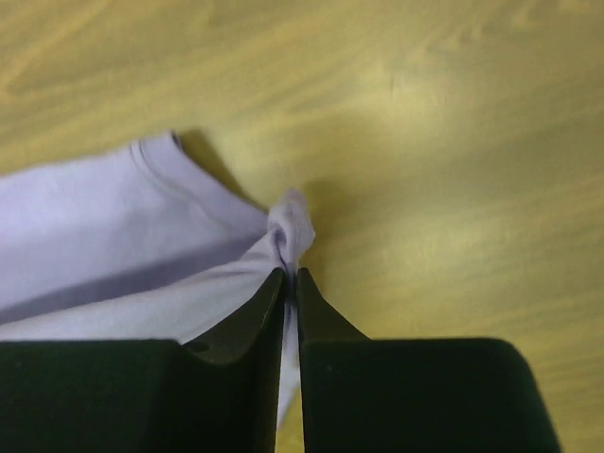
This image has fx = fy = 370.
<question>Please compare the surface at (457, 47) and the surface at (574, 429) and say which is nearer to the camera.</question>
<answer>The surface at (457, 47).</answer>
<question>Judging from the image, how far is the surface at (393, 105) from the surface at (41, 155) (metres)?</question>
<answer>About 0.216 m.</answer>
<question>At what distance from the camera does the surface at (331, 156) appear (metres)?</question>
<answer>About 0.211 m.</answer>
